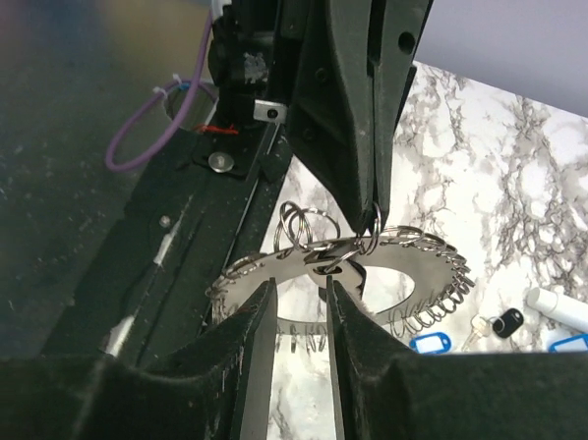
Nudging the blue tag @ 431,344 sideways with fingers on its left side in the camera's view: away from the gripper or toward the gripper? away from the gripper
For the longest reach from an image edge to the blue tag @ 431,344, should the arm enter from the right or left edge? left
